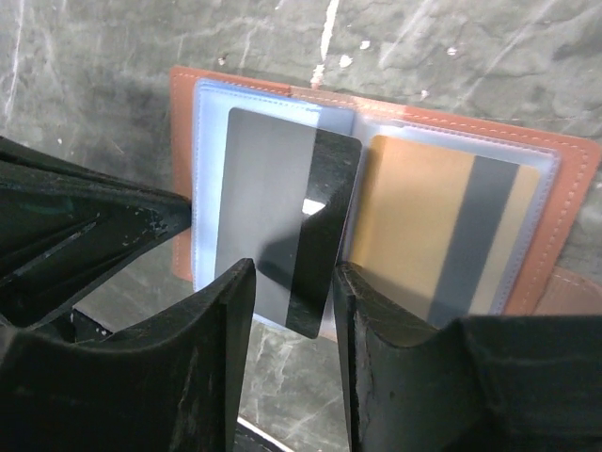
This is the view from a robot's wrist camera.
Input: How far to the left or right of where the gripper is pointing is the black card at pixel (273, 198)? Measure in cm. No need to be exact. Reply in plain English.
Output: It comes to 1 cm to the left.
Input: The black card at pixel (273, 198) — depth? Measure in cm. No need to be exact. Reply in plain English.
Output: 14 cm from the camera.
